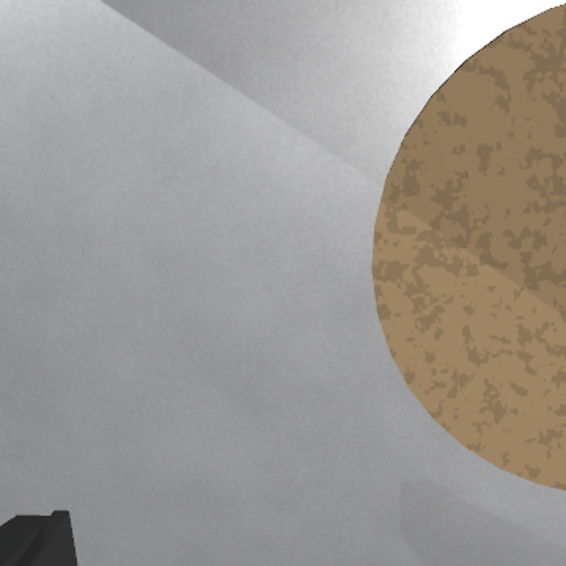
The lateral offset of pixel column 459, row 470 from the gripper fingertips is 0.016 m to the right.
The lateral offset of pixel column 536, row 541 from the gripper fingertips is 0.032 m to the right.
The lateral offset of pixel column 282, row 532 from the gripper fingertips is 0.021 m to the left.
